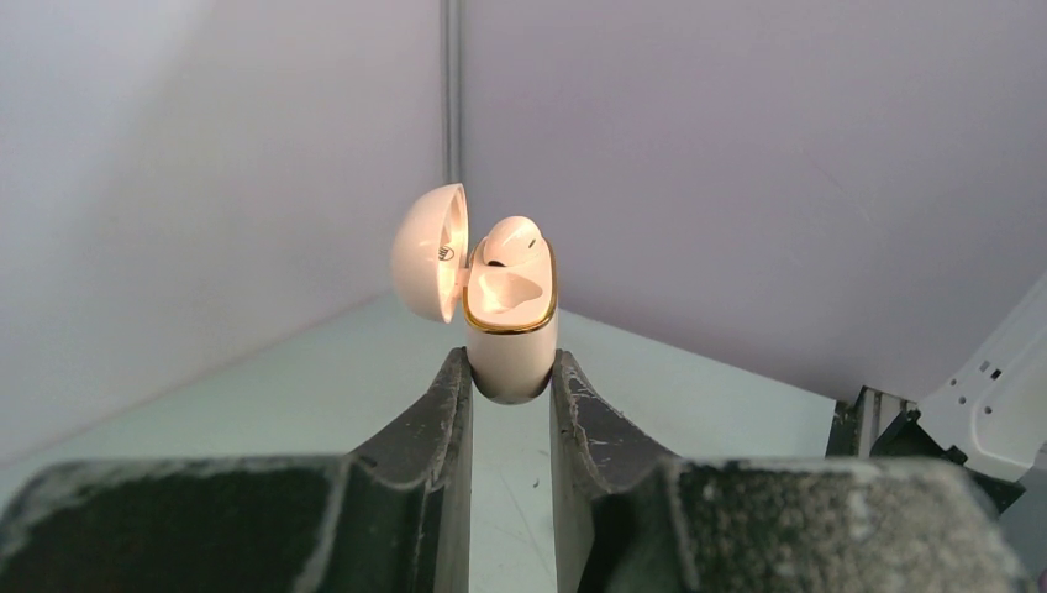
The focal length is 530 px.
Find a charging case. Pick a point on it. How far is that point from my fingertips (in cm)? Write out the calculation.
Where the fingertips would meet: at (518, 361), depth ≈ 14.9 cm
Charging case: at (441, 274), depth ≈ 11.9 cm
Forward = object depth - fingertip depth = 11.9 - 14.9 = -3.0 cm
Right of the fingertips ≈ -1.7 cm
Down from the fingertips ≈ -2.3 cm
Distance = sqrt(forward^2 + right^2 + down^2) = sqrt((-3.0)^2 + (-1.7)^2 + (-2.3)^2) = 4.1 cm
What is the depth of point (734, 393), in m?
0.72
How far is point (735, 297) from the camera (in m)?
0.80
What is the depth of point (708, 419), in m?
0.67
